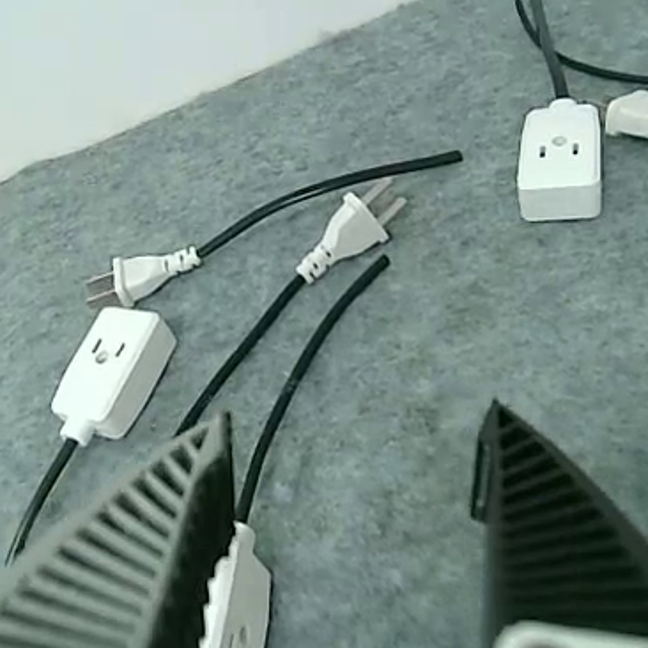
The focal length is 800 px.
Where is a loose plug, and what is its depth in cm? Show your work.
Location: (347, 223)
Endpoints: (337, 211), (361, 253)
Size in the image = √((361 − 337)² + (253 − 211)²) = 48 px
Physical size ≈ 2.0 cm
Depth = focal length × physical size ÷ size in the image = 800 × 2.0 ÷ 48 = 33.3 cm
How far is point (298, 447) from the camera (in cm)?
27.8
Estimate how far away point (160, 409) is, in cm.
31.1
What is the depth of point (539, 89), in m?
0.37
